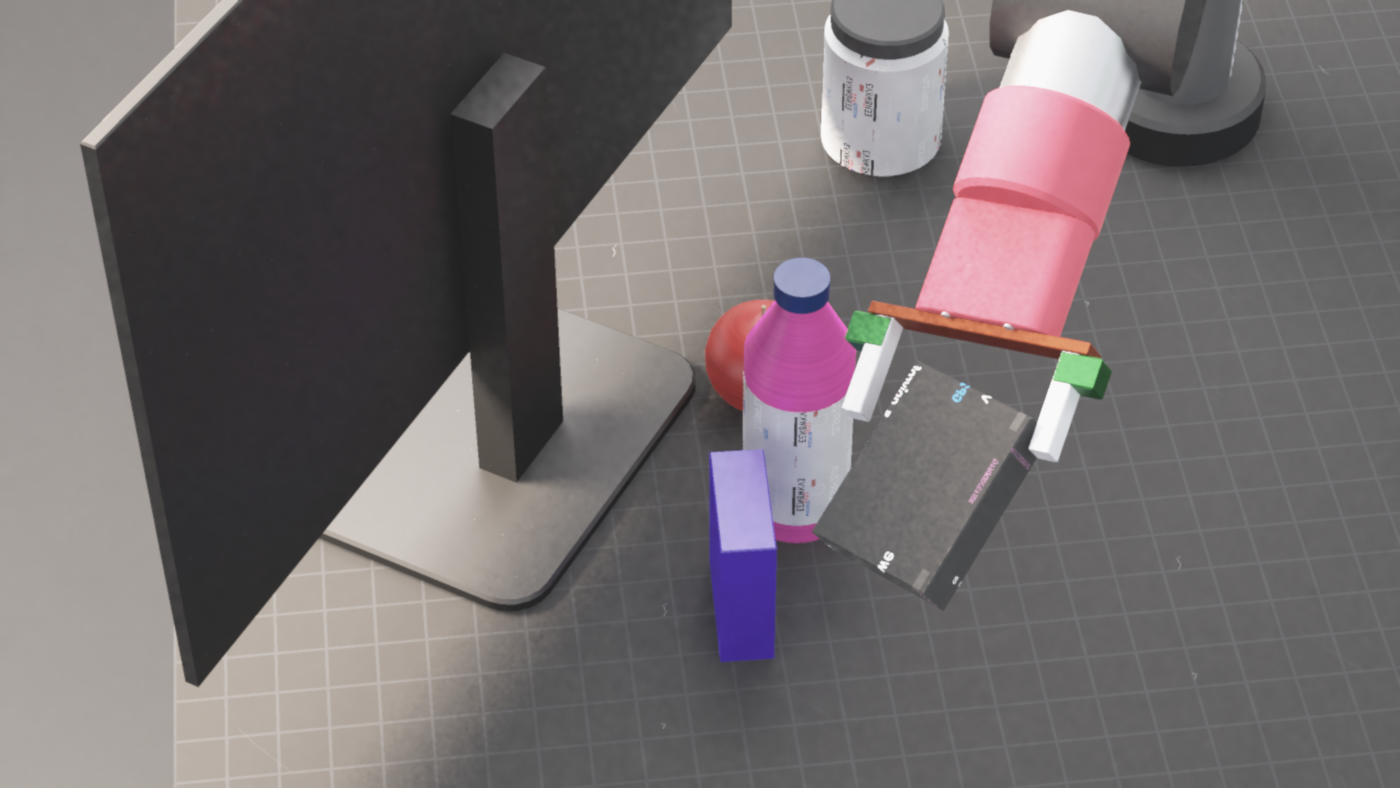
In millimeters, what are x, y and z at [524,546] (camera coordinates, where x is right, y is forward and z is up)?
(-99, 1756, -86)

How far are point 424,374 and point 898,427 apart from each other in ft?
1.03

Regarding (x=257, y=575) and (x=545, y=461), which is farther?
(x=545, y=461)

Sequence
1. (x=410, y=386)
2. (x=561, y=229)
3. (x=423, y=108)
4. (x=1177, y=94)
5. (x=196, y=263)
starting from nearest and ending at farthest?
1. (x=196, y=263)
2. (x=423, y=108)
3. (x=410, y=386)
4. (x=561, y=229)
5. (x=1177, y=94)

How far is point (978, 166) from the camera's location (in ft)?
4.92

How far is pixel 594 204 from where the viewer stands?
196.8 cm

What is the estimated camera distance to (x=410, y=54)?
1542mm

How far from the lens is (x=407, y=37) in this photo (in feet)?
5.03

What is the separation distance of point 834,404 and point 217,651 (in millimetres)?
363

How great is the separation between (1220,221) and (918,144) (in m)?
0.20

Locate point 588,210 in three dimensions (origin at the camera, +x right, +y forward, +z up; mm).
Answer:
(-70, 1964, 116)

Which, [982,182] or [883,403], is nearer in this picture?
[982,182]

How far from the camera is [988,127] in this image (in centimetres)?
150.8

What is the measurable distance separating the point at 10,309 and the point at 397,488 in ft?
4.46

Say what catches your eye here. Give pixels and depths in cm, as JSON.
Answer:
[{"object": "bottle", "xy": [799, 398], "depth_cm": 168.5}, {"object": "jar", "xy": [884, 84], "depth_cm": 192.2}]

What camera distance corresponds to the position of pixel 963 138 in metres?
2.01

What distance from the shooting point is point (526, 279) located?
1702 millimetres

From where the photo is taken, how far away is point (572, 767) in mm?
1661
